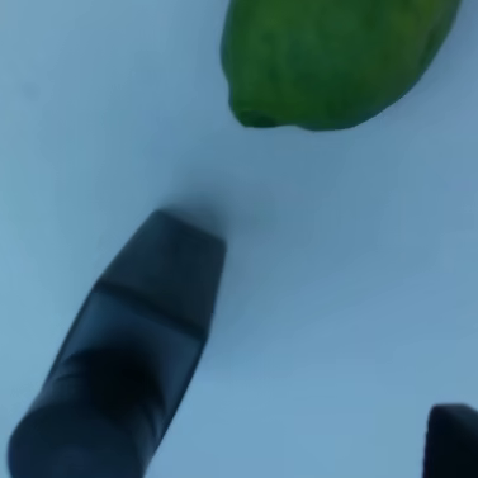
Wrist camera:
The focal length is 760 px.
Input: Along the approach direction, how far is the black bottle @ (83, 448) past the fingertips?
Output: approx. 58 millimeters
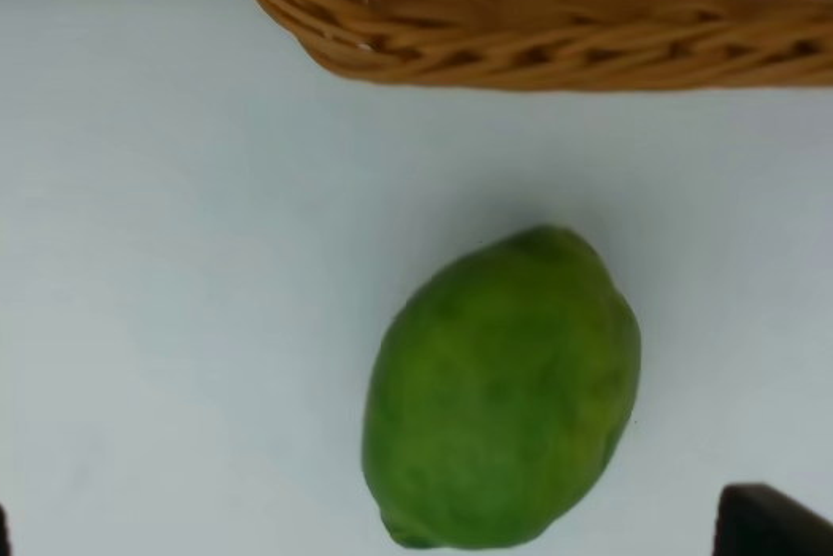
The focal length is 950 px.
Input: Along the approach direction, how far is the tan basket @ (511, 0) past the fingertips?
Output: approx. 144 millimeters
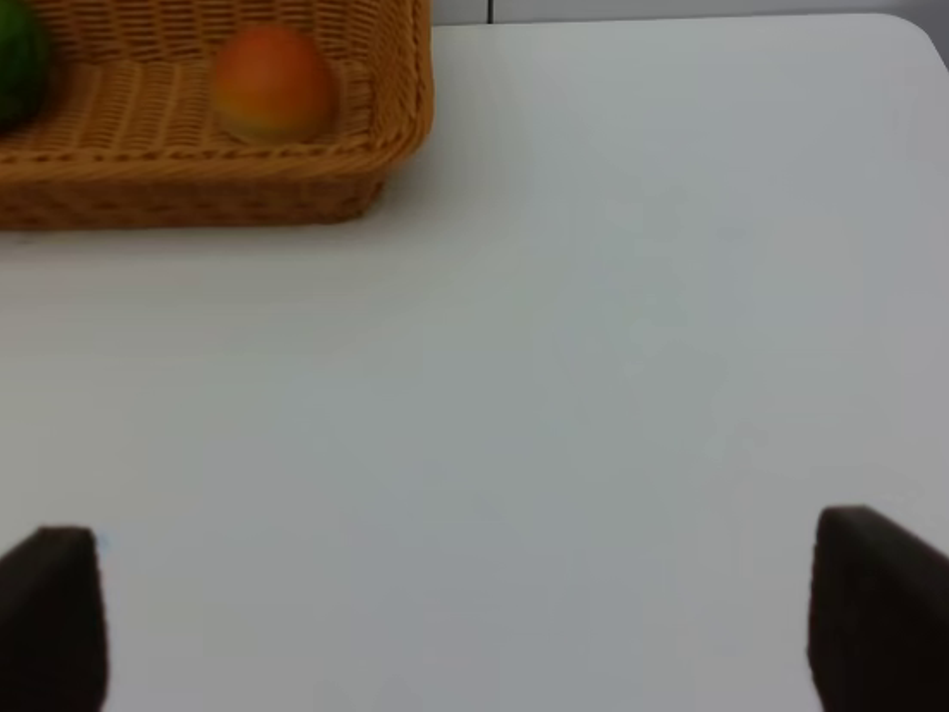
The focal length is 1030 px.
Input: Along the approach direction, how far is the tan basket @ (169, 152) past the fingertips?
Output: approx. 381 millimeters
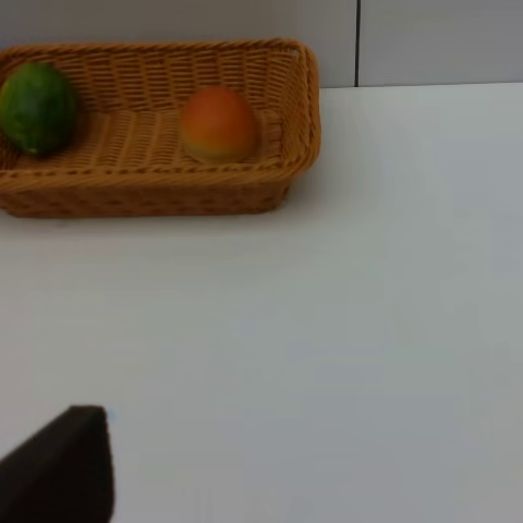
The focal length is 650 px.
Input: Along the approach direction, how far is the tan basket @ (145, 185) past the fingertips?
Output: approx. 370 millimeters
